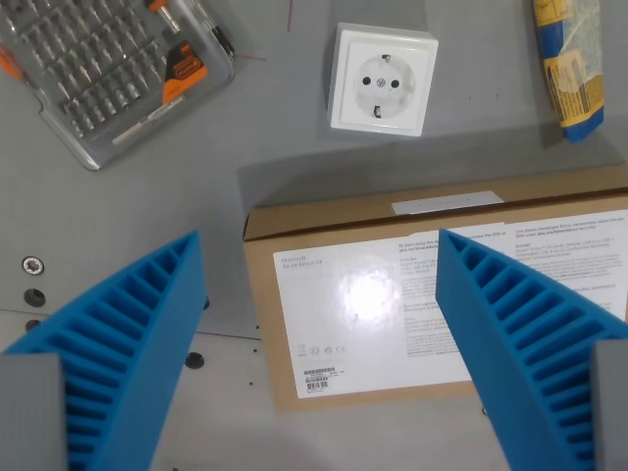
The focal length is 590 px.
How far into the scene is the brown box at [417, 299], counting from the camera? Report lengths in m. Just the number.
0.431
Depth to the white socket at [382, 80], please. Report lengths in m. Just the number.
0.394
Which of the surface at [190, 421] or the surface at [281, 244] is the shorter distance from the camera?
surface at [281, 244]
Where along the depth axis is the surface at [427, 206], counting from the camera? Report lengths in m. Just the number.
0.416
Give me the range from the camera to the surface at [292, 336]. Report lengths in m. Just the number.
0.443
Measure the brown box at [417, 299] to the white socket at [382, 80], straight line. Report lengths in m. Just the number.
0.156
Where along the depth axis is the surface at [460, 32], counting from the camera? Report lengths in m. Just the number.
0.413
